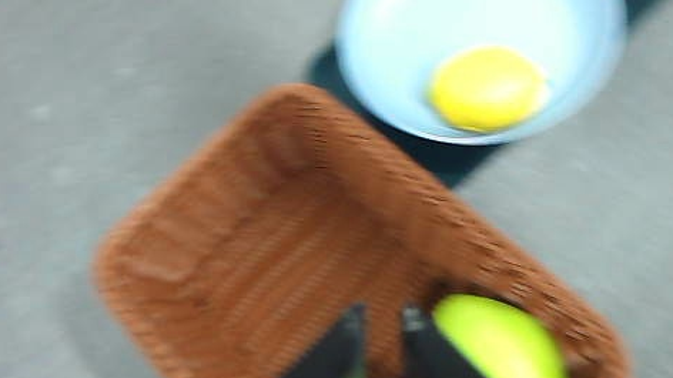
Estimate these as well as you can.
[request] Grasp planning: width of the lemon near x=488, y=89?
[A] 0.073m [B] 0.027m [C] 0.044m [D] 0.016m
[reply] [A] 0.073m
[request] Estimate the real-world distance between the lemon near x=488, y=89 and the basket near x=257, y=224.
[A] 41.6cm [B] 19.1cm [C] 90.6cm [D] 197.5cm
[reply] [B] 19.1cm
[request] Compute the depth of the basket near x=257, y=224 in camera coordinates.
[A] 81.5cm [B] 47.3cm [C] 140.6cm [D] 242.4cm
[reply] [B] 47.3cm
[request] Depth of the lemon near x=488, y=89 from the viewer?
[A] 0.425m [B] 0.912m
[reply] [A] 0.425m
